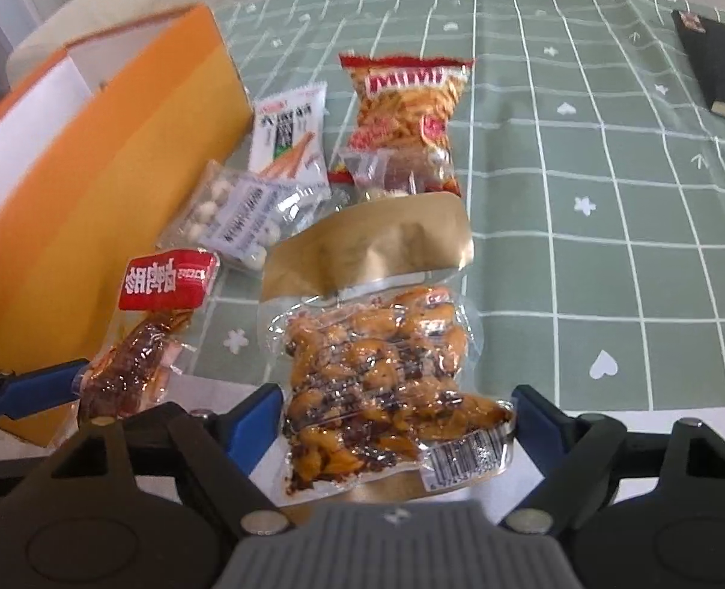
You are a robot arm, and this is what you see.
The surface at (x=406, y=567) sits 0.05 metres from the camera.
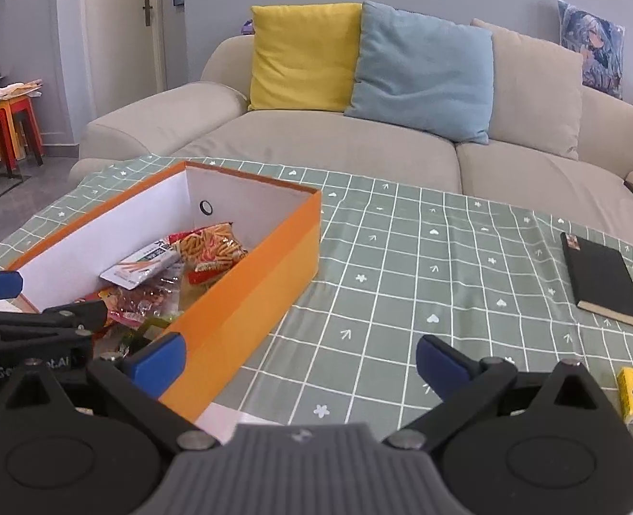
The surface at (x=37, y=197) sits 1.54 metres from the camera.
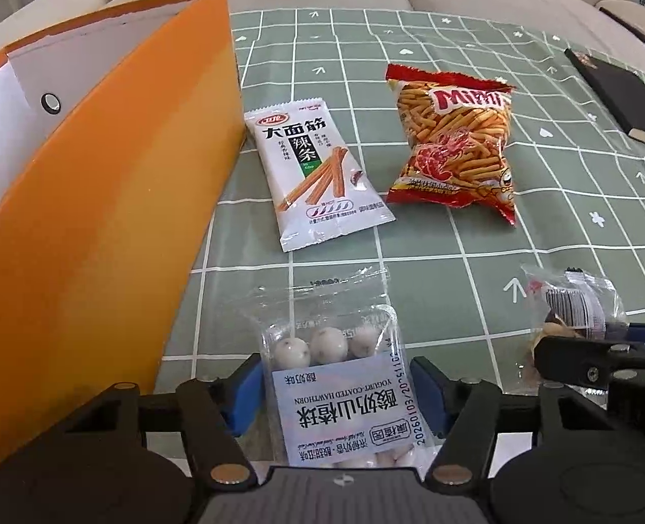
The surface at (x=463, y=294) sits 0.18 metres from the camera.
